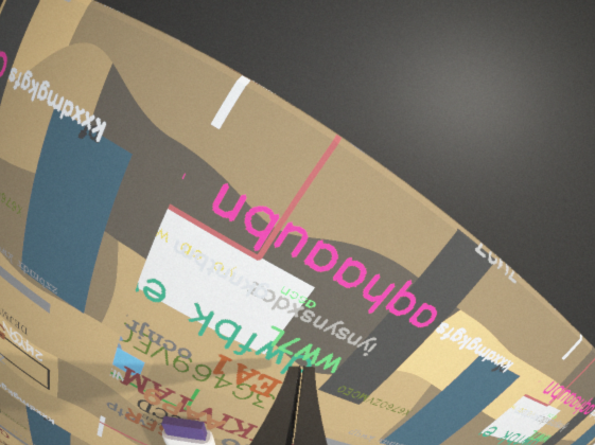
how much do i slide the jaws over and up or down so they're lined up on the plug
5.9 centimetres left, 5.2 centimetres down

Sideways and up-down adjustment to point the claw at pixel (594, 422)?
23.4 centimetres right, 12.2 centimetres down

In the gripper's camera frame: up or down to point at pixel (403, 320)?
up

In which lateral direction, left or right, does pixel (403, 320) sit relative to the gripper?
right

